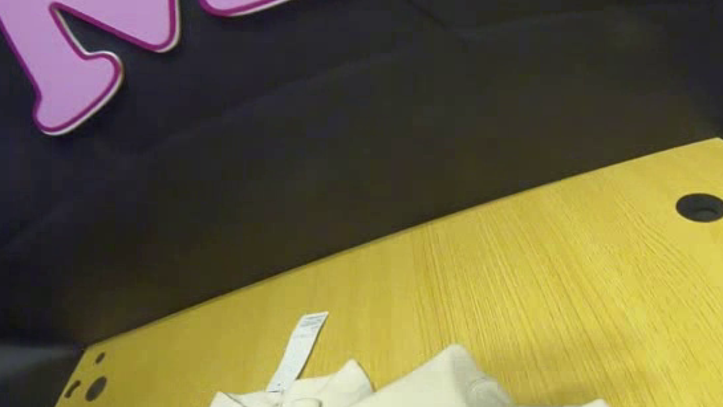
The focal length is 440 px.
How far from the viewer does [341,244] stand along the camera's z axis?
526 millimetres

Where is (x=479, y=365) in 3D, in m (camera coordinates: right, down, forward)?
(0.091, 0.141, 0.300)

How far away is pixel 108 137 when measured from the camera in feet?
1.215

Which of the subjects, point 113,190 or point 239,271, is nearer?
point 113,190

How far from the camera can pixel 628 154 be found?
1.570 ft

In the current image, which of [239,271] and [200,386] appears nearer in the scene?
[200,386]

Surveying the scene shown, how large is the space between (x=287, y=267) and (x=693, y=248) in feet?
1.554

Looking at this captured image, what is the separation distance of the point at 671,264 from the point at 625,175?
7.74 inches

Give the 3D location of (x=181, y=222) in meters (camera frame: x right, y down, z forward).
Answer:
(-0.207, 0.016, 0.461)

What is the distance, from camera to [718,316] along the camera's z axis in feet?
0.759

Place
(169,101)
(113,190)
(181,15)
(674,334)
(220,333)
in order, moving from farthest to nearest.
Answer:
1. (220,333)
2. (113,190)
3. (169,101)
4. (181,15)
5. (674,334)

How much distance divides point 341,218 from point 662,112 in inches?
16.75

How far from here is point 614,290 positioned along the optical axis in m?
0.307

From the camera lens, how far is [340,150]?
43.1cm

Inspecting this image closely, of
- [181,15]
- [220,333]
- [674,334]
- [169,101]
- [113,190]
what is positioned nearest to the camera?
[674,334]

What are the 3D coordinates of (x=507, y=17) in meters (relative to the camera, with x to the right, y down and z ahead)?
(0.126, -0.204, 0.349)

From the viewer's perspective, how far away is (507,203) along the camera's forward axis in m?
0.505

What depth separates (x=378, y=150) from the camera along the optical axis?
0.438 m

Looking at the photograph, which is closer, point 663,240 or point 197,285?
point 663,240

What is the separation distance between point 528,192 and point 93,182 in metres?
0.510

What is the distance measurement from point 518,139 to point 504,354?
0.889 feet

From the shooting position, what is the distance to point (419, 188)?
18.97 inches

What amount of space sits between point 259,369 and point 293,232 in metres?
0.182
